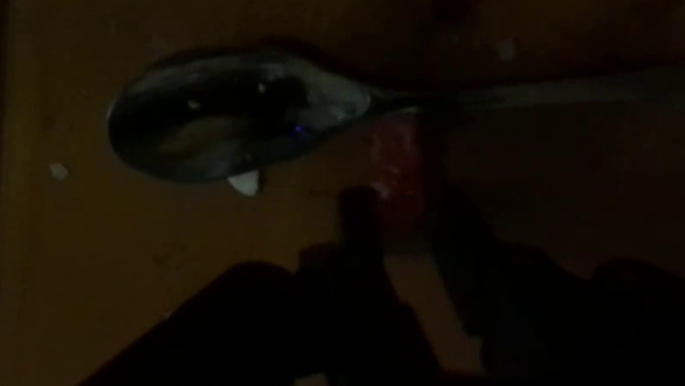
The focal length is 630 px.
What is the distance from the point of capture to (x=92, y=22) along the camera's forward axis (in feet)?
0.454

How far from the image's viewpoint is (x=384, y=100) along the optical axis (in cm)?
14.9

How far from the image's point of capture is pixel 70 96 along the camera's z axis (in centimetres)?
14.7

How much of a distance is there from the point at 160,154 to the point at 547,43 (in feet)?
0.306

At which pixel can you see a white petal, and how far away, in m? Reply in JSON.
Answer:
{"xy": [246, 183], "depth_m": 0.159}

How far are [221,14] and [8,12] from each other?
49mm

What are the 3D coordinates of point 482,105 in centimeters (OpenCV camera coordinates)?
(3.4, -2.1, 15.3)

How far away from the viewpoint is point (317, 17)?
0.466 ft

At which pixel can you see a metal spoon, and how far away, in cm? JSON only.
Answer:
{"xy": [219, 117], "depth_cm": 13.6}

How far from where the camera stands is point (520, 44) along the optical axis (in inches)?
5.87

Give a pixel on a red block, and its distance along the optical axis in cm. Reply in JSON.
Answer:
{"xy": [398, 172], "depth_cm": 15.9}

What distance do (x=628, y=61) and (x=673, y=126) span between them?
0.89 inches

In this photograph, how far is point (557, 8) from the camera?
0.146 meters

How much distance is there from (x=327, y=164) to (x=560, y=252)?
0.070 metres

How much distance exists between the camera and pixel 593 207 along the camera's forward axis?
0.566ft

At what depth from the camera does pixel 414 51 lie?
148 millimetres

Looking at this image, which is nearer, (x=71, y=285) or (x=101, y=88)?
(x=101, y=88)

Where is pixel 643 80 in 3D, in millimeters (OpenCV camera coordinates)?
(71, -27, 154)

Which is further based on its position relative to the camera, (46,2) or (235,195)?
(235,195)
